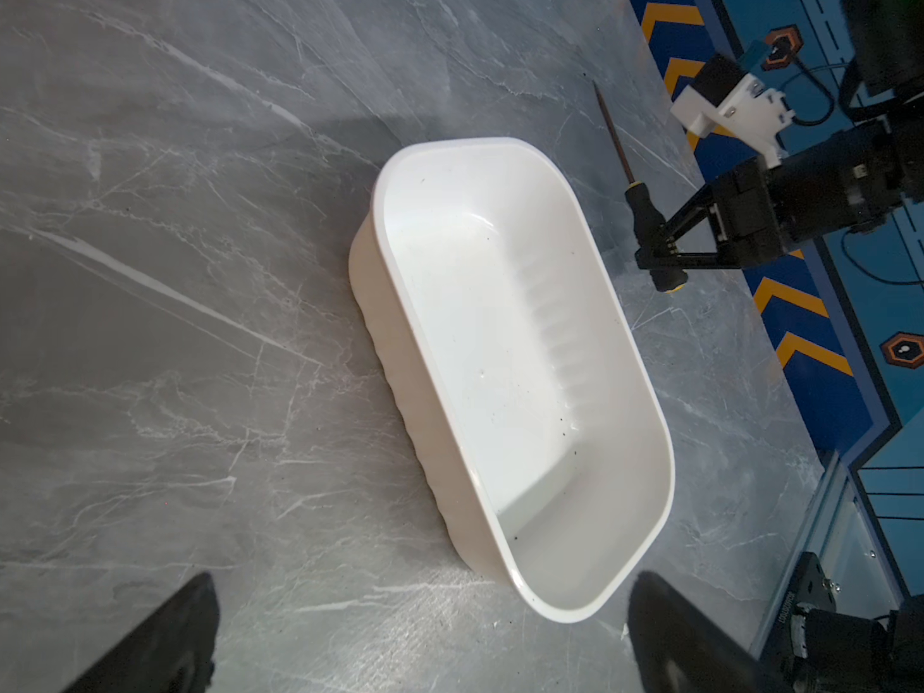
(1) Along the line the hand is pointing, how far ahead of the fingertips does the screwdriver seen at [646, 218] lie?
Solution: approximately 32.5 cm
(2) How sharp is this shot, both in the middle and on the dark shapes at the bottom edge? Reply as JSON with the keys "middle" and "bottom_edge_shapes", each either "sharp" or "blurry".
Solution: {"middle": "sharp", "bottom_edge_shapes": "blurry"}
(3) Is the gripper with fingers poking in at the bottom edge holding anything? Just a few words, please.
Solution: No, nothing
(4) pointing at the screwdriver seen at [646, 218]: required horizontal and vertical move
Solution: 19.6 cm to the right, 2.1 cm up
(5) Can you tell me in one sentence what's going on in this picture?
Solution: An empty white plastic container with rounded corners sits on a grey marble-patterned surface, while a black robot arm on the right grips a screwdriver beside it and a gripper's blurry dark fingers show at the bottom edge.
